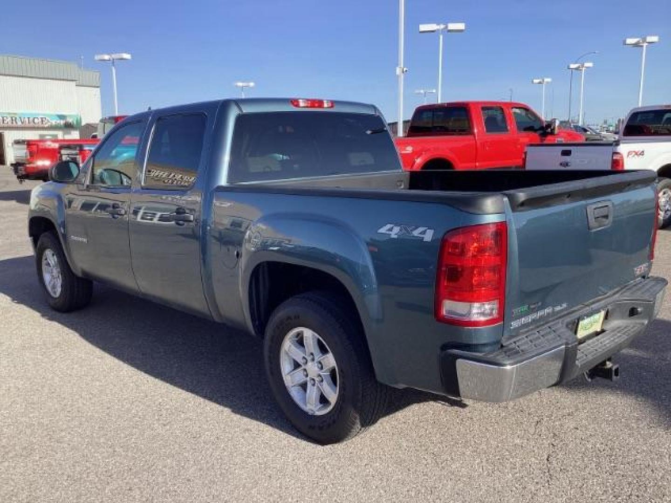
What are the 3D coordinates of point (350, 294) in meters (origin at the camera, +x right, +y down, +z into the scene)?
(0.07, 0.21, 3.02)

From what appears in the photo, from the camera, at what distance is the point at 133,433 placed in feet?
11.5

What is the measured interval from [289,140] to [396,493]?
2.40 metres

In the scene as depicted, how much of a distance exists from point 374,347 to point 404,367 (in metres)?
0.18

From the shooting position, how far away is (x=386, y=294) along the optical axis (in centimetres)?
281

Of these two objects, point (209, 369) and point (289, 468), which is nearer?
point (289, 468)

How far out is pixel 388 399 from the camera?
10.8 ft

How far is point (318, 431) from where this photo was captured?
331 centimetres

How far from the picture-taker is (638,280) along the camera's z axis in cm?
367

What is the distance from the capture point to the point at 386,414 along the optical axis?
363 centimetres

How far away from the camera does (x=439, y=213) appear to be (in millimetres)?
2598

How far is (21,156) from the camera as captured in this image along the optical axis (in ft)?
54.8

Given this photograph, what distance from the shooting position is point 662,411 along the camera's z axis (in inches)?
140

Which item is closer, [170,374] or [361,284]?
[361,284]

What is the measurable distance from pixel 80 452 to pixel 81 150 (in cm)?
1208

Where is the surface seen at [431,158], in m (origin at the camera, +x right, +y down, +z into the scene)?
(1.68, -1.62, 10.69)

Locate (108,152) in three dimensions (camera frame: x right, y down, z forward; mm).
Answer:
(-1858, -810, 5012)

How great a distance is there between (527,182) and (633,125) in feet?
25.1

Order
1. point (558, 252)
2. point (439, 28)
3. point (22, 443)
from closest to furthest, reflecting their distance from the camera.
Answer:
point (558, 252)
point (22, 443)
point (439, 28)

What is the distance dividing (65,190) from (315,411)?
3404 mm

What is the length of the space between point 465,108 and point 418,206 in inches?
380

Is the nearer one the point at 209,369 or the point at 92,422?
the point at 92,422

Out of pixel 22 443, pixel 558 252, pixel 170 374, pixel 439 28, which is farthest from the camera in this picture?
pixel 439 28
